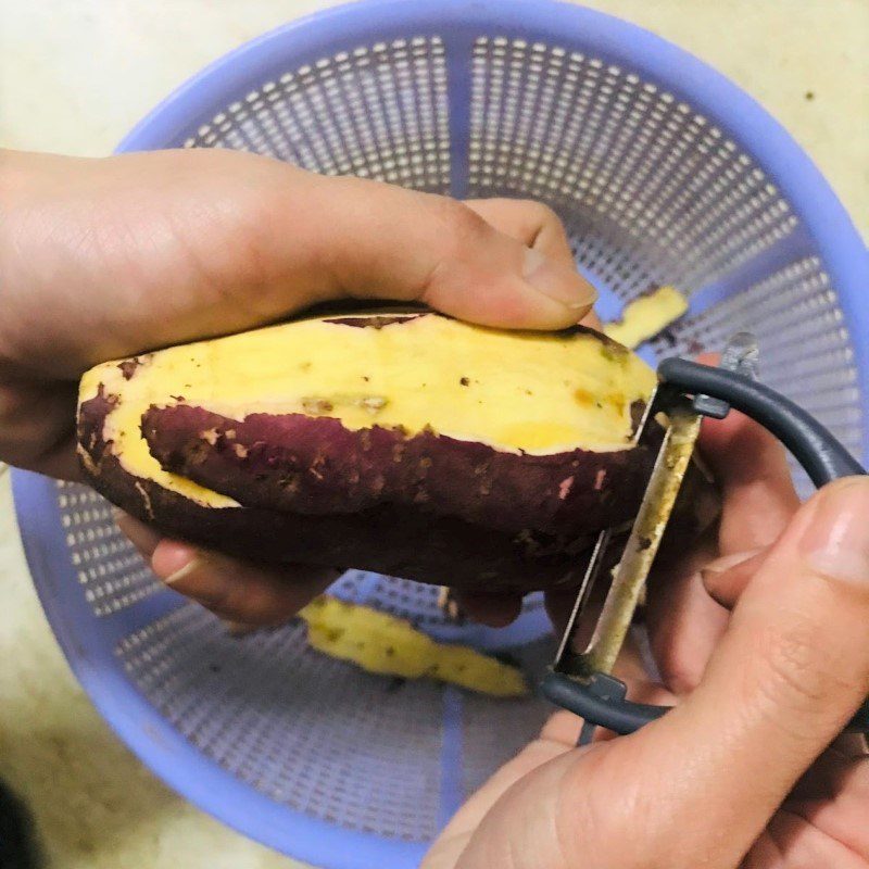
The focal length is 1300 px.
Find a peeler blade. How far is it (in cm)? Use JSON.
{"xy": [645, 521], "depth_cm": 27.2}
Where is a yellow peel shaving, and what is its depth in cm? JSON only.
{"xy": [403, 649], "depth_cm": 40.3}
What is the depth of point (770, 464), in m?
0.309
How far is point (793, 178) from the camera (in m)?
0.331
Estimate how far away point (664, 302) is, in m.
0.413
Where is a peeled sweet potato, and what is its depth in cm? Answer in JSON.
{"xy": [378, 446], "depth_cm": 25.3}
